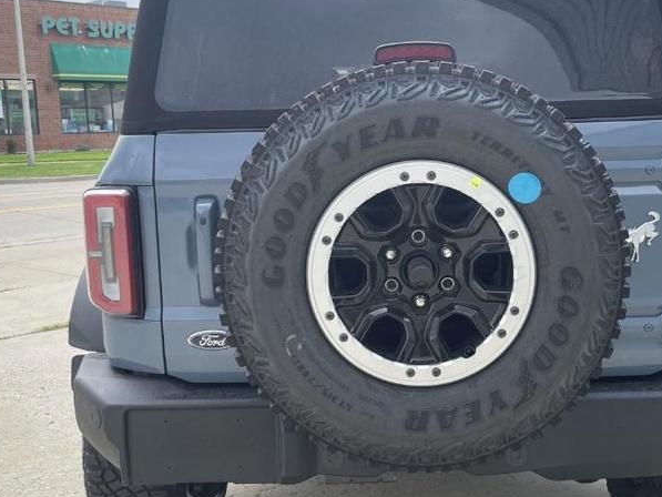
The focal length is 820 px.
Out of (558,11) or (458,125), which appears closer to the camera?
(458,125)

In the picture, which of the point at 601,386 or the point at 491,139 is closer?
the point at 491,139

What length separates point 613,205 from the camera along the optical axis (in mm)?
1917

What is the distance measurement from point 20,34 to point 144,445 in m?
23.3

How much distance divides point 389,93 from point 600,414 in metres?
1.01

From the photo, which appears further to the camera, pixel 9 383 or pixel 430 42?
pixel 9 383

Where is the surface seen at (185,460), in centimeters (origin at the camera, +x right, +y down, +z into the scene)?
(-38, 56, 221)

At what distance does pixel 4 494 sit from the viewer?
3.45 m

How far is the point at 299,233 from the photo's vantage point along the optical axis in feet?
6.36

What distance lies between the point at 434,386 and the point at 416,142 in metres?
0.58

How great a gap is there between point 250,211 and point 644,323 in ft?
3.75

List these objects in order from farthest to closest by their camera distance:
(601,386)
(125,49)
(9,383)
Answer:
(125,49) → (9,383) → (601,386)

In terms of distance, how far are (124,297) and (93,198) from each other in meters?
0.29

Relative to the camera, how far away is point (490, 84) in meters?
1.95

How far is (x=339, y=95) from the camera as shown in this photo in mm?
1963

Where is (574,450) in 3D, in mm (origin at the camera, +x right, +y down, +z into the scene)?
(647, 536, 2162)

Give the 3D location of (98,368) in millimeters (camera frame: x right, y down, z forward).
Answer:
(-675, 349, 2444)

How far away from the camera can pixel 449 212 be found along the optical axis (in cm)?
202

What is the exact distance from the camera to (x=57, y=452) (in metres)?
3.86

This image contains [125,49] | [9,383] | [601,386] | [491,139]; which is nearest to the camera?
[491,139]

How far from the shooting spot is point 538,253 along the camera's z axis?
1902 millimetres

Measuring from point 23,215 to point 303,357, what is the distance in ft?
39.0

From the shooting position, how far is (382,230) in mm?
1987
